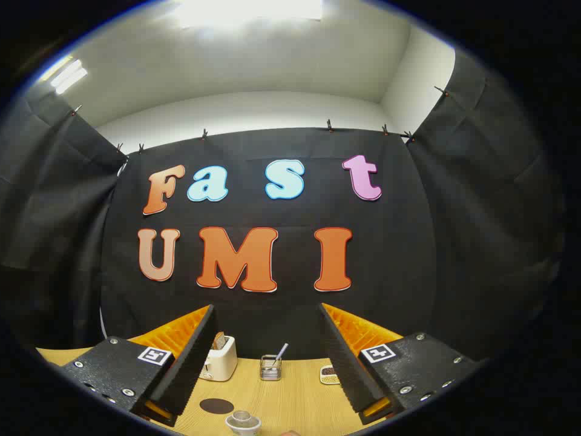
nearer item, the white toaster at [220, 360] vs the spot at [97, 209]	white toaster at [220, 360]
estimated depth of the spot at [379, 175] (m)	0.965
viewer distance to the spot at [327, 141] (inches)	42.0
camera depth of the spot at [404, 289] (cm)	73.6
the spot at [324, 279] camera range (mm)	766
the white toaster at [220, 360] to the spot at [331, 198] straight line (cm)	86.9
